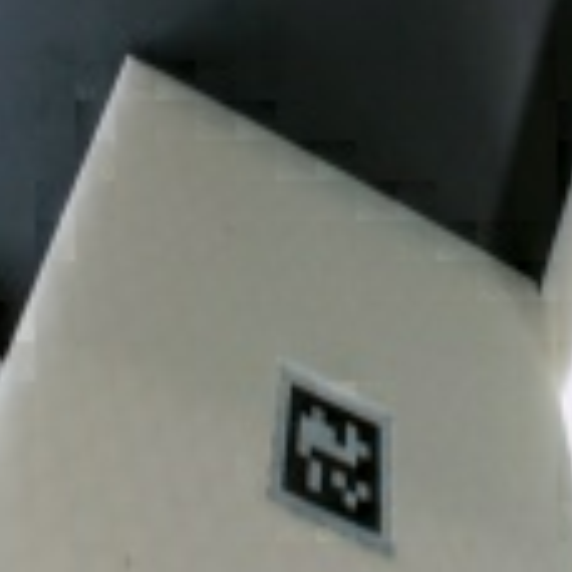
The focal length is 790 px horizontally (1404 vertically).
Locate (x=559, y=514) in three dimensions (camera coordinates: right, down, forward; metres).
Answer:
(0.059, 0.028, 0.167)

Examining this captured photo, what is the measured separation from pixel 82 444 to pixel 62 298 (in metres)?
0.023

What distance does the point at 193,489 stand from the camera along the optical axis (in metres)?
0.141

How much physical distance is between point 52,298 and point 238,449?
39 millimetres

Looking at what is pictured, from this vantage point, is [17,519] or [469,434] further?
[469,434]

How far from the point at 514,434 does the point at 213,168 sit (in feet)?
0.268

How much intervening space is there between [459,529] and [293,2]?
9.4 cm

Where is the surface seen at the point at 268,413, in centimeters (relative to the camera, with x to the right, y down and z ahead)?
(-0.3, 1.4, 15.6)

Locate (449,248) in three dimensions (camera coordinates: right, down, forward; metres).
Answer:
(0.046, -0.006, 0.219)

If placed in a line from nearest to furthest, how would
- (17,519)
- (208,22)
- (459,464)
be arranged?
(17,519) → (459,464) → (208,22)

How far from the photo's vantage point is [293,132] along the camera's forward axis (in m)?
0.219

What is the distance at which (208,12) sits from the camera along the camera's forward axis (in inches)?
8.34

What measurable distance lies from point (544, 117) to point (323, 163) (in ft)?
0.203

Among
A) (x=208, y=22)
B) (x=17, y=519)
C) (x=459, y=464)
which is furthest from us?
(x=208, y=22)

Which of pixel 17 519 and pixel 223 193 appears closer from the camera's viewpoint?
pixel 17 519

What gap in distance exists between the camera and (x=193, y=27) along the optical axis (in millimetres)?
213

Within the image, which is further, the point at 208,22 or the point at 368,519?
the point at 208,22

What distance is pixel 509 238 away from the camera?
0.222 metres

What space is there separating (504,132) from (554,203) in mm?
20

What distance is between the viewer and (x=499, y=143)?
214mm

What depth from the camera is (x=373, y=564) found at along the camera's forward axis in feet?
0.469

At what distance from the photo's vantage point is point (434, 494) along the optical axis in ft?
0.516

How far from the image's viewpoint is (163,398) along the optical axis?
0.493 ft
